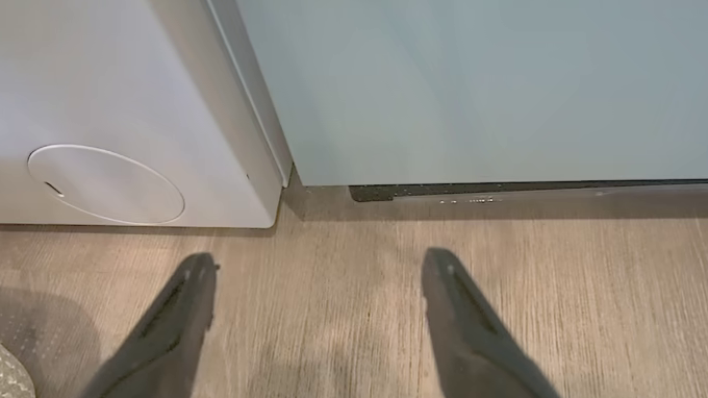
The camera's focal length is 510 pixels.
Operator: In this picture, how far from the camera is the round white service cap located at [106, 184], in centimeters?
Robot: About 34.8 cm
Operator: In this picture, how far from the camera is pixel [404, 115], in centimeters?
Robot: About 26.8 cm
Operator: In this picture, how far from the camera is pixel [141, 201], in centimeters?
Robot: About 36.8 cm
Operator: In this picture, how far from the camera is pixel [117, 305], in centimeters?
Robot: About 40.2 cm
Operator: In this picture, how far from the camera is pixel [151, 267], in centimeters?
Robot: About 41.8 cm
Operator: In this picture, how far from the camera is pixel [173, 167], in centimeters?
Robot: About 32.1 cm
